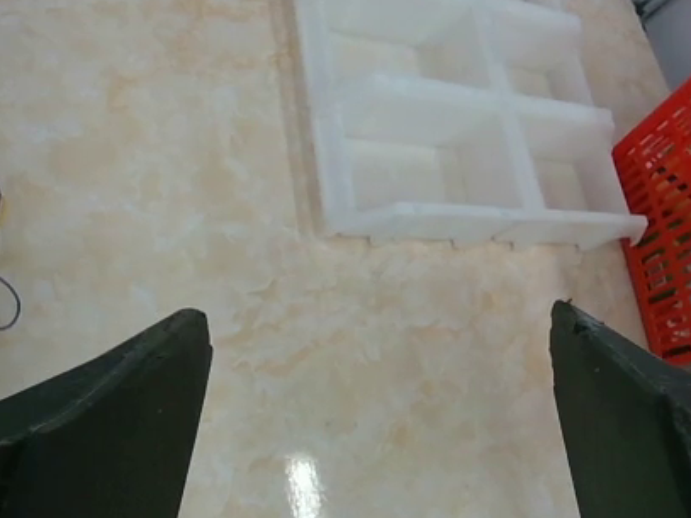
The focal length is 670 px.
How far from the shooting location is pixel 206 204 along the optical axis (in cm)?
53.1

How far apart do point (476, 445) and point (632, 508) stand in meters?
0.48

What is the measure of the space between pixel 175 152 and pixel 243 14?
170 millimetres

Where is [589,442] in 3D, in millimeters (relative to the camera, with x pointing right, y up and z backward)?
(44, -33, -119)

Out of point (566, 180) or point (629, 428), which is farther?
point (566, 180)

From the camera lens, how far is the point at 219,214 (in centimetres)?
53.4

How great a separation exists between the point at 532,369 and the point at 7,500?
0.58 metres

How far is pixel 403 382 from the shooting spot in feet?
1.80

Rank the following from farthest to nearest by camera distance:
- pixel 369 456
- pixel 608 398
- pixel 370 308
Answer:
pixel 370 308, pixel 369 456, pixel 608 398

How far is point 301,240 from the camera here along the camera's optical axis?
0.56m

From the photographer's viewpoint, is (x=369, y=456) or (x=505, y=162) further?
(x=505, y=162)

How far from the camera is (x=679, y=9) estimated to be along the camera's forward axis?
37.39 inches

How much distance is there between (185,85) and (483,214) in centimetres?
27.4

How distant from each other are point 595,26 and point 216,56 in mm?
556

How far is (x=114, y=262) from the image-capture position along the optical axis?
484 millimetres

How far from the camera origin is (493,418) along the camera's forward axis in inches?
22.61

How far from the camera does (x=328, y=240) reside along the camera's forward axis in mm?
569

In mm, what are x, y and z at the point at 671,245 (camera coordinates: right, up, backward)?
(334, 14, -665)

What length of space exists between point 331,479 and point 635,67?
0.71 meters

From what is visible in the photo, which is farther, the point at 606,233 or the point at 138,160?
the point at 606,233

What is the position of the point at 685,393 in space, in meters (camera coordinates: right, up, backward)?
(0.048, -0.019, -0.091)

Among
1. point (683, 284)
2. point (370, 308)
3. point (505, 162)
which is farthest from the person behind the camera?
point (683, 284)

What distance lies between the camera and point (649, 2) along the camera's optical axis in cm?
97.1
